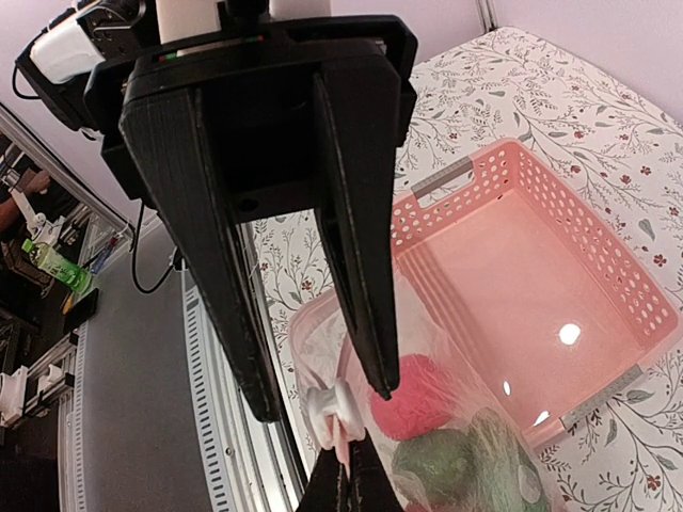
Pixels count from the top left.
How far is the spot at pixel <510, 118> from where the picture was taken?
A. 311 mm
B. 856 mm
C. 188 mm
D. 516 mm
D.
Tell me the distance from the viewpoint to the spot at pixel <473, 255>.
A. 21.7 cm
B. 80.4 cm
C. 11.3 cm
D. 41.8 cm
D.
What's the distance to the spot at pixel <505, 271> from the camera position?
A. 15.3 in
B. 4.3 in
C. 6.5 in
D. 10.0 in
A.
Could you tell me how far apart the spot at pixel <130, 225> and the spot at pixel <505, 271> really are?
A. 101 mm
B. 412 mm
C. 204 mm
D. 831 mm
D.
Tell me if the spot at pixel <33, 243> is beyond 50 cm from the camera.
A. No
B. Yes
B.
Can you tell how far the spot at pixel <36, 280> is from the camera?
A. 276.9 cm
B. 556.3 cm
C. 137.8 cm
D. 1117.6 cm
A.
